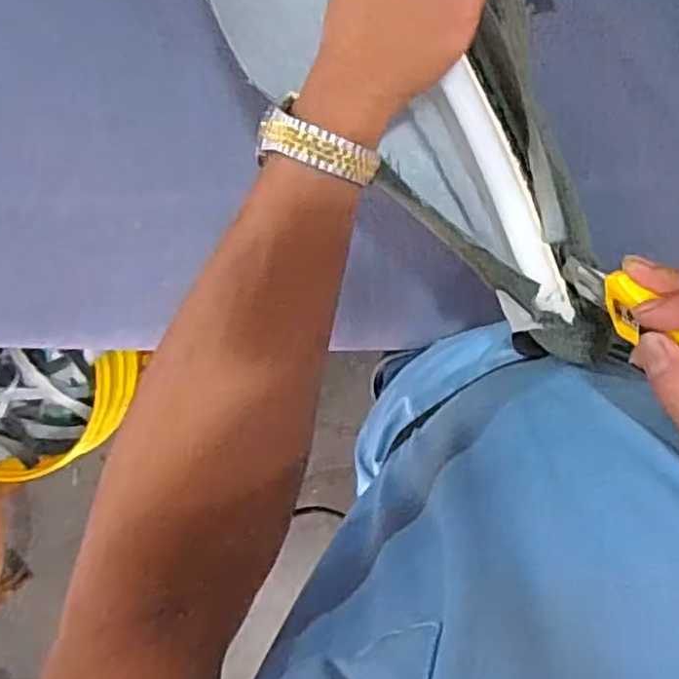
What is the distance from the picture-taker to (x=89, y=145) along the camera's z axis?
0.637 m

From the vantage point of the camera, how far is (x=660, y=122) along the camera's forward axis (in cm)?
48.2

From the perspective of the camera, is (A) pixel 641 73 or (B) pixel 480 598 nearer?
(B) pixel 480 598

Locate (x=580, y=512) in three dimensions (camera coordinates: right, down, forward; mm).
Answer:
(101, 71, 290)

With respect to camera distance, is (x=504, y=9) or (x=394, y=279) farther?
(x=394, y=279)

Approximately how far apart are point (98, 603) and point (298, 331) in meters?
0.118

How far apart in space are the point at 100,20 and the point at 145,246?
0.632ft

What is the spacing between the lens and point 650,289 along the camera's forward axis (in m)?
0.296

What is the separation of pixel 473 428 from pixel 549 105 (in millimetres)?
282

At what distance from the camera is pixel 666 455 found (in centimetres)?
31.5

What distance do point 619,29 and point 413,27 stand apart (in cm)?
28.8

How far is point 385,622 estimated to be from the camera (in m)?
0.287

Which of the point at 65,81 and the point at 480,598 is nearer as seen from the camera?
the point at 480,598

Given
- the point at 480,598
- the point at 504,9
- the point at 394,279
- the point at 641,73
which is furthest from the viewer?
the point at 394,279

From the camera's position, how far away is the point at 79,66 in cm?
61.7

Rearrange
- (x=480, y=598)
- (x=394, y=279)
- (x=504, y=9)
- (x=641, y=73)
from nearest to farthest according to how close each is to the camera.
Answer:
(x=480, y=598)
(x=504, y=9)
(x=641, y=73)
(x=394, y=279)

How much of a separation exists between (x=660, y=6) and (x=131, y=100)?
440mm

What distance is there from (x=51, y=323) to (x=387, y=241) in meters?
0.331

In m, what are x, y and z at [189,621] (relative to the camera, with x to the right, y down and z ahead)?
(-0.051, 0.101, 0.295)

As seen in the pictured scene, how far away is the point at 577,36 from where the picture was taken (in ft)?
1.595

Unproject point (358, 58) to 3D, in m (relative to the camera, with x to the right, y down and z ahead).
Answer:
(0.009, -0.118, 0.283)

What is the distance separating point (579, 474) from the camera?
12.22 inches

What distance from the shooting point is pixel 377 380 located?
24.87 inches
